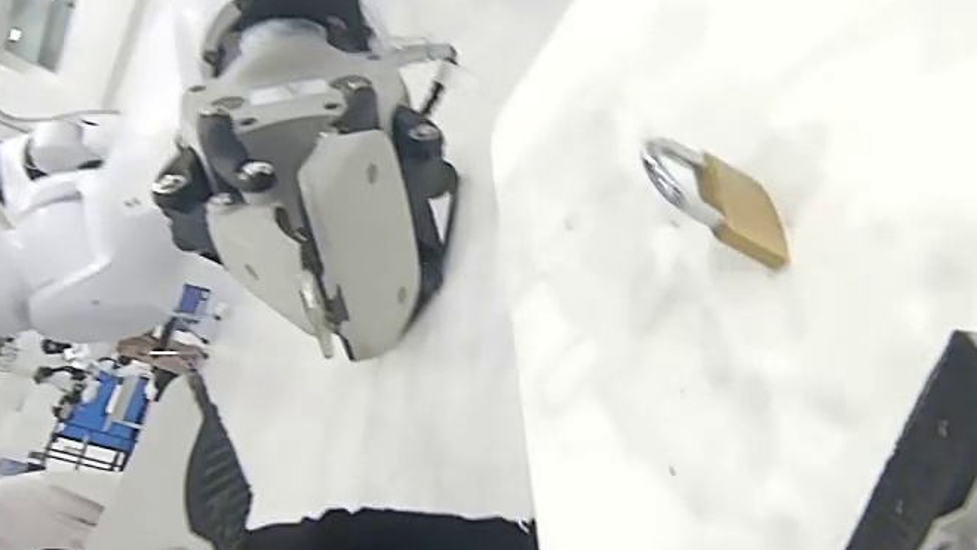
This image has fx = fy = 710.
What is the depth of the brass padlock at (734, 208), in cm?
26.3
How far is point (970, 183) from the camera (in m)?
0.21
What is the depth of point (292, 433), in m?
3.25
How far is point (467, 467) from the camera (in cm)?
185.6
